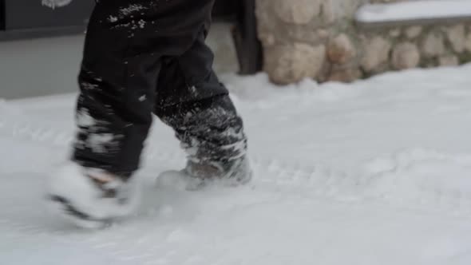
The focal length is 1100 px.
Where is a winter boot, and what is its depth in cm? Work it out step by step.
Location: (91, 195)
Edge pixels: (47, 191), (138, 200)
Span in pixels = √((138 − 47)² + (200 − 191)²) = 91 px
Real span ≈ 19.0 cm
Distance = focal length × real span / span in pixels = 1100 × 19.0 / 91 = 229.7 cm
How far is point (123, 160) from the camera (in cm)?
230.1
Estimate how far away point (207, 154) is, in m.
2.59
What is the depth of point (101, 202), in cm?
230.3
